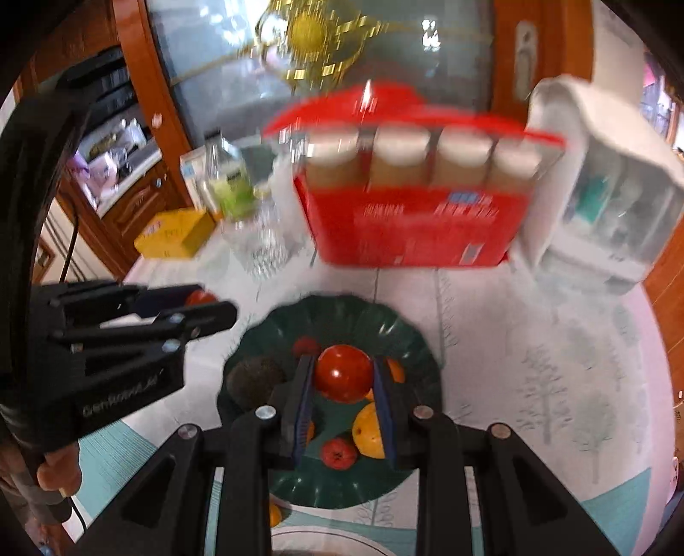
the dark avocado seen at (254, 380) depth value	23.1 centimetres
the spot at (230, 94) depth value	35.8 centimetres
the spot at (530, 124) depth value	24.6 centimetres
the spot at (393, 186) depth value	24.1 centimetres
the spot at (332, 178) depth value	24.0 centimetres
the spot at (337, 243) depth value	32.7 centimetres
